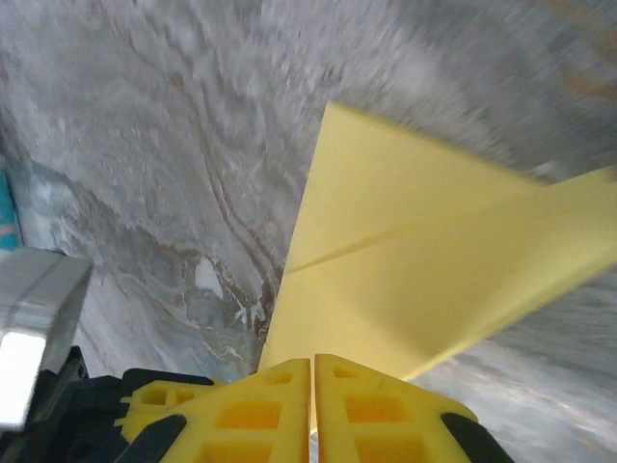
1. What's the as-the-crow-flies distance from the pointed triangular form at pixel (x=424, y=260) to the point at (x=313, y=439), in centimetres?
9.1
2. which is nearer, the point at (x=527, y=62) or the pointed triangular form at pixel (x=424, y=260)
point at (x=527, y=62)
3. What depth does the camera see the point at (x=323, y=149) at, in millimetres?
124
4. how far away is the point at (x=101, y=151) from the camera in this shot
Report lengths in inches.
9.1
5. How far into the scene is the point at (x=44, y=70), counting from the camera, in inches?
10.5
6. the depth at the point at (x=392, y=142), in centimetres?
10.8
